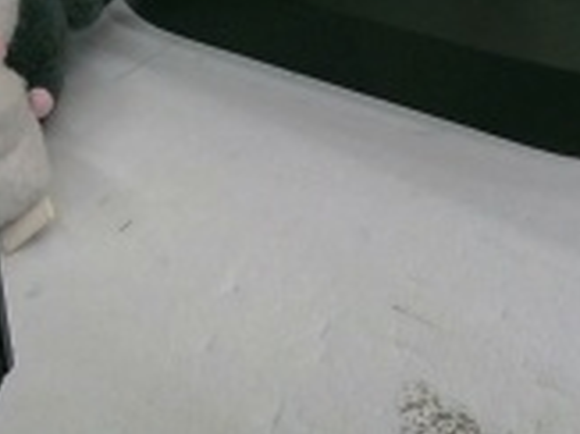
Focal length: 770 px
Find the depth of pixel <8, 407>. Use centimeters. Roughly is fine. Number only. 19
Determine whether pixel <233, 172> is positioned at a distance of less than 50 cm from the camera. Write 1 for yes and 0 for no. 1
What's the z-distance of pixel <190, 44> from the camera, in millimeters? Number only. 298
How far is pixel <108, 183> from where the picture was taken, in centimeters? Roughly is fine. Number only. 24
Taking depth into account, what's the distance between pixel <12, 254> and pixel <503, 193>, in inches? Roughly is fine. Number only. 6
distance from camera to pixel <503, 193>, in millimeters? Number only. 224
